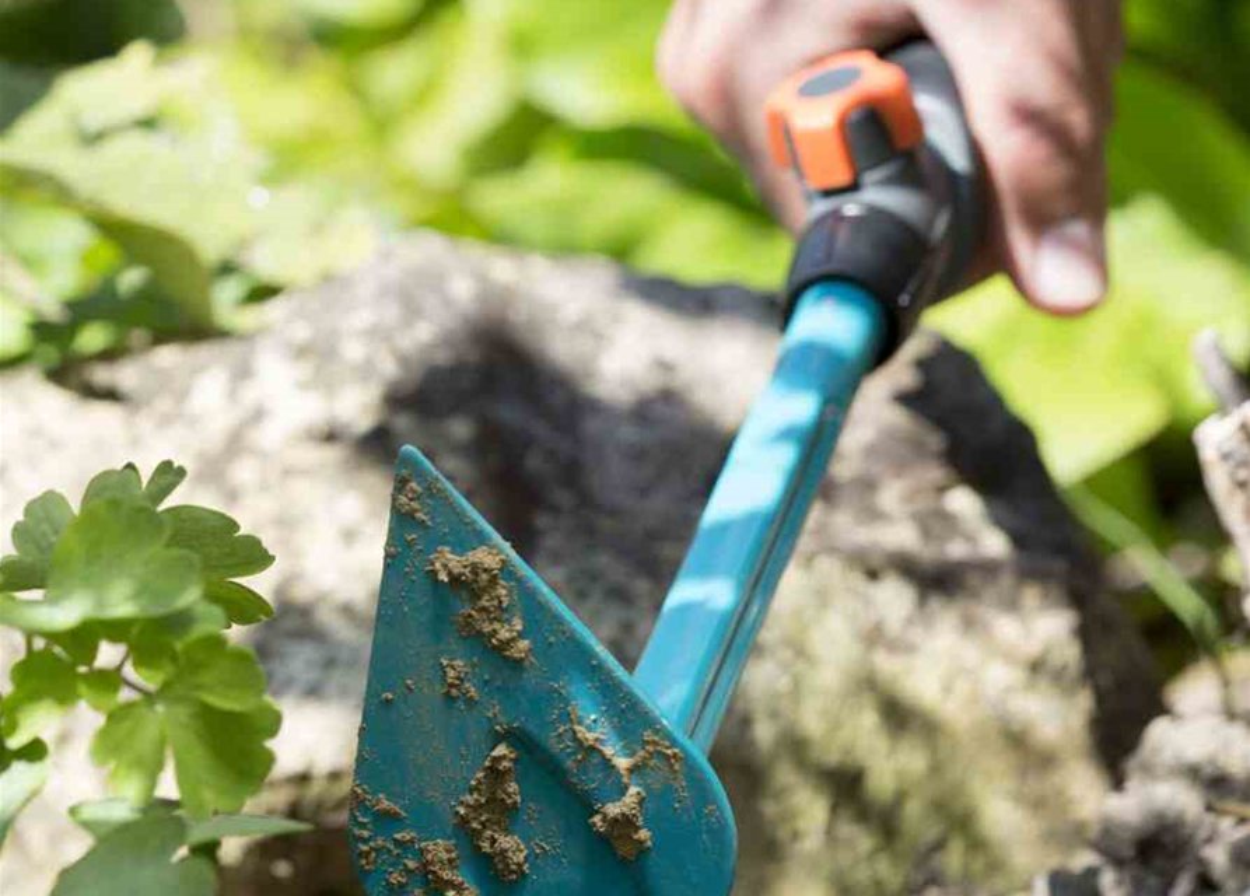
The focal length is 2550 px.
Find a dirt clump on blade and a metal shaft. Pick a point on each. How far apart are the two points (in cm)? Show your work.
Dirt clump on blade: at (496, 814), depth ≈ 43.4 cm
Metal shaft: at (760, 508), depth ≈ 48.9 cm
Difference in the image plane ≈ 7.0 cm
Depth difference = 48.9 - 43.4 = 5.5 cm
Distance = sqrt(difference in the image plane^2 + depth difference^2) = sqrt(7.0^2 + 5.5^2) = 8.9 cm
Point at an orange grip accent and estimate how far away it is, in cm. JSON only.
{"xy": [830, 111], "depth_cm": 55.1}
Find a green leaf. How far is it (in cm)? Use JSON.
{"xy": [196, 830], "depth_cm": 40.7}
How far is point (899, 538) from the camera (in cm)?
61.4
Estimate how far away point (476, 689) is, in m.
0.429
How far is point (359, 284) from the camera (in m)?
0.643
